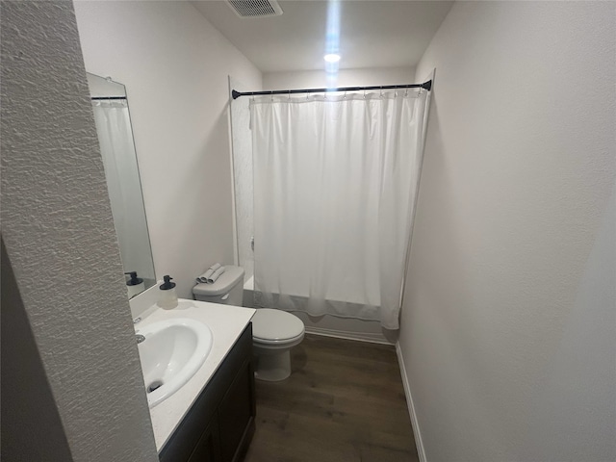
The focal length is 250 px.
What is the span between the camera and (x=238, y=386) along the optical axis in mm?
1152

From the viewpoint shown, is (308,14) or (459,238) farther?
(308,14)

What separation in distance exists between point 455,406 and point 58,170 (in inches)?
55.0

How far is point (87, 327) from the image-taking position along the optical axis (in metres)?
0.36

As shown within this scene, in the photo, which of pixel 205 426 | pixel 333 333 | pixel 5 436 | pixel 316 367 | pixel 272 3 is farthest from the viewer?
pixel 333 333

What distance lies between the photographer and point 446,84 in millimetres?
1359

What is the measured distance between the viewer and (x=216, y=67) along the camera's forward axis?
1670 mm

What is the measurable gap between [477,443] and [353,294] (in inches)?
52.3

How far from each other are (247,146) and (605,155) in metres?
2.12

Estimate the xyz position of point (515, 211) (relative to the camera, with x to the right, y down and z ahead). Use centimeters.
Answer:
(59, -6, 71)

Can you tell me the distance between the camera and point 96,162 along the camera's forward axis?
0.36m

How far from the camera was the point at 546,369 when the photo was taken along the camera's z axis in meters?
0.57

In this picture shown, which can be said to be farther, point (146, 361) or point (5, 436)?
point (146, 361)

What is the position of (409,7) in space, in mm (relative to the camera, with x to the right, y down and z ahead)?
(556, -1224, 1348)

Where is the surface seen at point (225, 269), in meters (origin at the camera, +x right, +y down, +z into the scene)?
(-0.61, 0.28, 1.81)

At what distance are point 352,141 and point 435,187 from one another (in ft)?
2.32

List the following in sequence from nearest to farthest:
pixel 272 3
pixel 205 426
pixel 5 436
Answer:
pixel 5 436, pixel 205 426, pixel 272 3

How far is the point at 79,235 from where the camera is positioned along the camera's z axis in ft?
1.14

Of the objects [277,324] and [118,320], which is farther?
[277,324]

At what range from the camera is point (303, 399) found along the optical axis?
1.67 meters

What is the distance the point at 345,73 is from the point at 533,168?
2.12 meters

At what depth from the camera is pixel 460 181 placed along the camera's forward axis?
1089 mm

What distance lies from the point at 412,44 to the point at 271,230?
1.74 meters
